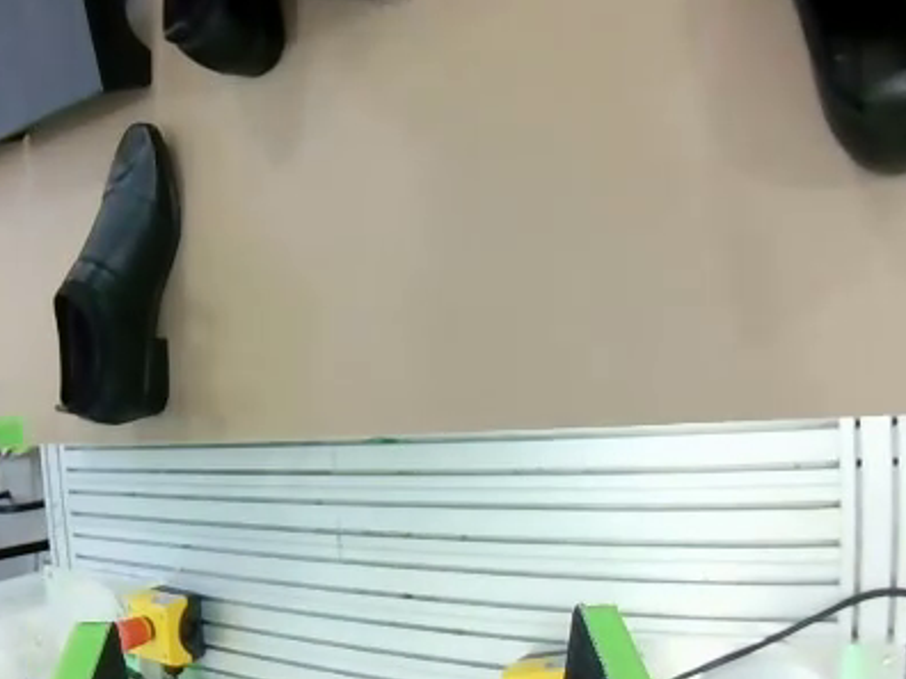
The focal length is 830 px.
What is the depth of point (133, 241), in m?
0.690
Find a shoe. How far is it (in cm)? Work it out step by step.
Pixel: (108, 300)
Edge pixels: (71, 270), (167, 277)
Apparent size = √((167 - 71)² + (277 - 270)²) = 96 px
True size ≈ 8.5 cm
Depth = focal length × true size / apparent size = 830 × 8.5 / 96 = 73.5 cm
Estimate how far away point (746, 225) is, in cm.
44.9
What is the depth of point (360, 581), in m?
0.813
